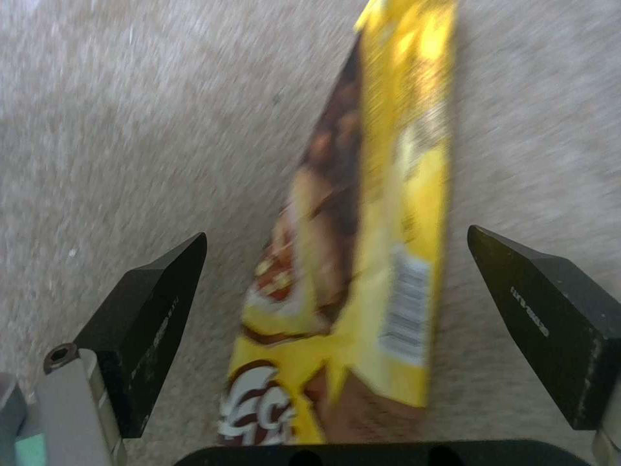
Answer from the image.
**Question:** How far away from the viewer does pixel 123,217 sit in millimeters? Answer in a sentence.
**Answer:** In camera coordinates, pixel 123,217 has a depth of 188 mm.

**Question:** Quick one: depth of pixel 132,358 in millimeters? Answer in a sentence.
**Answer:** Relative to the camera, pixel 132,358 sits at a depth of 75 mm.

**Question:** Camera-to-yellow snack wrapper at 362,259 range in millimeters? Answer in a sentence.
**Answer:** The scene depth at the yellow snack wrapper at 362,259 is 112 mm.

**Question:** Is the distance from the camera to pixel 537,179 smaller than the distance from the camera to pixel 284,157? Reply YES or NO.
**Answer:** YES.

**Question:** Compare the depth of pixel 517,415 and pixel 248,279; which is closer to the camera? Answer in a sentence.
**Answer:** Between pixel 517,415 and pixel 248,279, the one that comes first in depth is pixel 517,415.

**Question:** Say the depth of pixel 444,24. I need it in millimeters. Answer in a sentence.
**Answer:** Seen from the camera, pixel 444,24 lies at a depth of 135 mm.

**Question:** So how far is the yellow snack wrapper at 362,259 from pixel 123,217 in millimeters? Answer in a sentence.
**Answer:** In the real scene, the yellow snack wrapper at 362,259 and pixel 123,217 are separated by 152 mm, point to point.

